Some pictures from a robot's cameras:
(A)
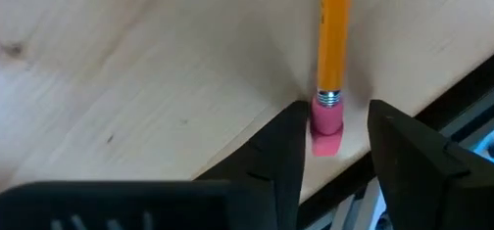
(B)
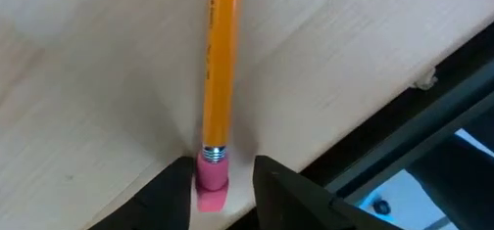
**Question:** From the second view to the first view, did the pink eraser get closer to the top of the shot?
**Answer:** yes

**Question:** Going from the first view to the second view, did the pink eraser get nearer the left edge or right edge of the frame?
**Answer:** left edge

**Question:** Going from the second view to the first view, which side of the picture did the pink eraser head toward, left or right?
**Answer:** right

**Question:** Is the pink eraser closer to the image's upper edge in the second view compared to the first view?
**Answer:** no

